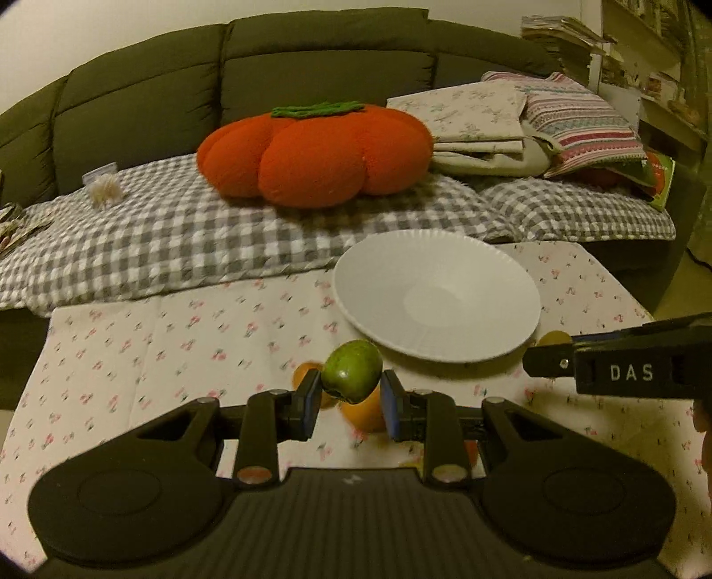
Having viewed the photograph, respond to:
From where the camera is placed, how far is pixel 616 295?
34.3cm

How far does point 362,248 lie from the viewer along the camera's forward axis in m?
0.374

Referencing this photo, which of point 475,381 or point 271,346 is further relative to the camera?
point 271,346

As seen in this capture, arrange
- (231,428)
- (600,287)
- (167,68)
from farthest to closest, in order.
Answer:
(167,68) → (600,287) → (231,428)

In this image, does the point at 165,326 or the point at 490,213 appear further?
the point at 490,213

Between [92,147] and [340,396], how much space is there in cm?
101.4

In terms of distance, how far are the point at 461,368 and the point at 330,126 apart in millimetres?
328

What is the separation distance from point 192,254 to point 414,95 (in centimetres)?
62.5

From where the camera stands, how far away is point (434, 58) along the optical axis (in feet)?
2.430

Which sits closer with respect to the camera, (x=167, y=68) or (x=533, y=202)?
(x=533, y=202)

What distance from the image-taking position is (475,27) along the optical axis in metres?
0.751

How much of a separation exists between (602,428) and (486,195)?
18.99 inches

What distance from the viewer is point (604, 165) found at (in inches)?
20.46

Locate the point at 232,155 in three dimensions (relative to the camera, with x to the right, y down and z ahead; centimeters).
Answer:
(-14.8, -18.0, 36.7)

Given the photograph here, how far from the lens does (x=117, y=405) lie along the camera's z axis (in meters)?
0.245

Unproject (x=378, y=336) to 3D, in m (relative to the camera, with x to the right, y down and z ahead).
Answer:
(0.021, 0.029, 0.265)

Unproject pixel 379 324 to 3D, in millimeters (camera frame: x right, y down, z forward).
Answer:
(24, 21, 296)

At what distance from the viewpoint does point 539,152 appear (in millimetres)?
524

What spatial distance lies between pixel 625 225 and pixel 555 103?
29.9cm

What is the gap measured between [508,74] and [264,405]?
92.4 centimetres

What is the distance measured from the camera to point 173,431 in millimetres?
79

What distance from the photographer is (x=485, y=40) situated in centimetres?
74.1

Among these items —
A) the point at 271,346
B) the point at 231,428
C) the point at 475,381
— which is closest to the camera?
the point at 231,428
